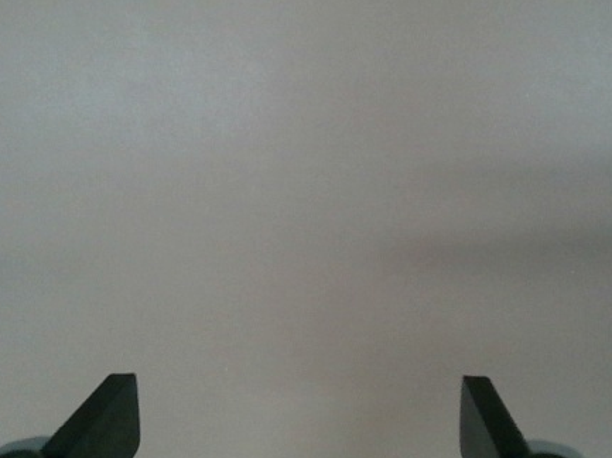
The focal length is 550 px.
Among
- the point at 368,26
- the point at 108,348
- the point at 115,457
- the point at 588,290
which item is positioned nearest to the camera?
the point at 115,457

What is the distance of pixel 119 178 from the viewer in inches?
23.92

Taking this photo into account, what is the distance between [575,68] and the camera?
552 millimetres

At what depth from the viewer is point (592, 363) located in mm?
616

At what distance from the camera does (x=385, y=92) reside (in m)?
0.569

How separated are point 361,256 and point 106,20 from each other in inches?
14.55

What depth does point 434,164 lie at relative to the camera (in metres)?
0.581

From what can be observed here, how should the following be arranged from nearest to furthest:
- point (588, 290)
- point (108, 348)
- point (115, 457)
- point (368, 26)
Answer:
point (115, 457) → point (368, 26) → point (588, 290) → point (108, 348)

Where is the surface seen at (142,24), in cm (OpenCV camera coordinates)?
(-17.2, -21.5, 57.2)

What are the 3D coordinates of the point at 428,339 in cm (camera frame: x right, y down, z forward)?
(14.0, 12.6, 62.2)

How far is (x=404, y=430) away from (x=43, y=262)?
0.458m

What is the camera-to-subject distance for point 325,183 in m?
0.593

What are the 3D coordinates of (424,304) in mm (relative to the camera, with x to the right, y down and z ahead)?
(134, 84, 614)

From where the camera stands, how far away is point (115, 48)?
0.579 m

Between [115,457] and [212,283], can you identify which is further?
[212,283]

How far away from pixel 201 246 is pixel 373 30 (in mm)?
299

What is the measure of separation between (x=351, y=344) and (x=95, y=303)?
0.967 ft

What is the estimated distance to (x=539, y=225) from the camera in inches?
23.15

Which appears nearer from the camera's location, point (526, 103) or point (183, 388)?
point (526, 103)

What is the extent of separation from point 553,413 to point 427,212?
283mm

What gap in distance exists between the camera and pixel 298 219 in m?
0.603

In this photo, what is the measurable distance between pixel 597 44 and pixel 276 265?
41.5cm

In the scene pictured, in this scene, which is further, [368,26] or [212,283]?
[212,283]
